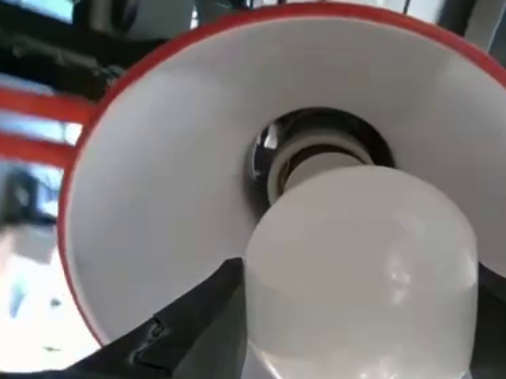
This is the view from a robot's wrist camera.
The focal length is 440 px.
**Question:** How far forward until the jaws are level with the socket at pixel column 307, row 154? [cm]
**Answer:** approximately 4 cm

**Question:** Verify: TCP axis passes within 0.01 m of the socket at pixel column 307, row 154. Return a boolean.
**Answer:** false

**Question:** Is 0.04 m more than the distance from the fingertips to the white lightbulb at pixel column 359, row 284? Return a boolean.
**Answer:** true

